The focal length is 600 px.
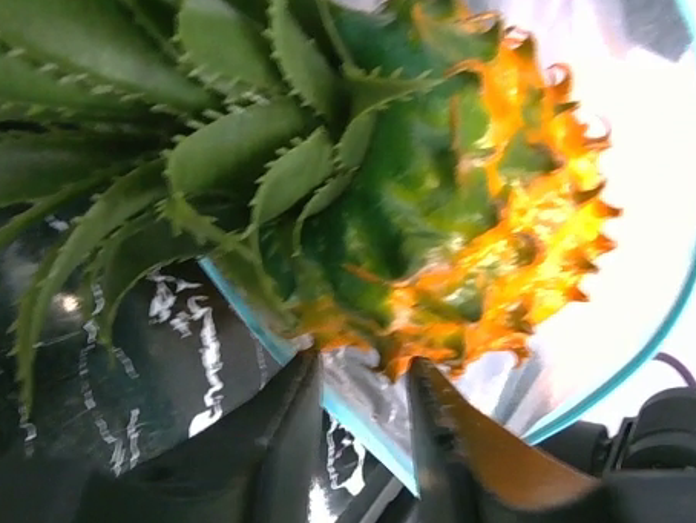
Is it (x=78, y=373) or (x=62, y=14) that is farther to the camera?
(x=78, y=373)

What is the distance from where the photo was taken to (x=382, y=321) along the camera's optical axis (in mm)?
130

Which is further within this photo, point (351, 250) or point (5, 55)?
point (351, 250)

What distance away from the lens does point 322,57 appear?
121 mm

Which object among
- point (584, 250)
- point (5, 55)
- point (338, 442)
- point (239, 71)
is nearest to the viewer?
point (5, 55)

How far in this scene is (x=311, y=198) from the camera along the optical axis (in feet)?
0.40

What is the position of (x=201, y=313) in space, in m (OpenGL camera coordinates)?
(-0.043, -0.015, -0.177)

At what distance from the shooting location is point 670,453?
0.955 ft

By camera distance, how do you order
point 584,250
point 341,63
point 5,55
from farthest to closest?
point 584,250 > point 341,63 > point 5,55

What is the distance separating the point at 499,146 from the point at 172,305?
0.10 meters

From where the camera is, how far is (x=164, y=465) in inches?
3.08

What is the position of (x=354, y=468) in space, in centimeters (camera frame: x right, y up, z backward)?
(0.3, -8.7, -24.8)

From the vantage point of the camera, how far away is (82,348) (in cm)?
14.6

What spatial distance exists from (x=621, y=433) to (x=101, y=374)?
1.011 ft

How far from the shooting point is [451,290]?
13.0cm

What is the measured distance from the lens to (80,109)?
0.312ft

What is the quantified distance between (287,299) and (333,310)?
1.0 cm

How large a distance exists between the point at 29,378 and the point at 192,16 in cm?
8.5

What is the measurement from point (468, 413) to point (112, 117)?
7.8 cm

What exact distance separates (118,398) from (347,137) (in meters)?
0.09

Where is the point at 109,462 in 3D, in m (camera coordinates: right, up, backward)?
(-0.061, -0.052, -0.152)

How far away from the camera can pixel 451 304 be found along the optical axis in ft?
0.43

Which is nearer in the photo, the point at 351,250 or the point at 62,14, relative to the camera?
the point at 62,14
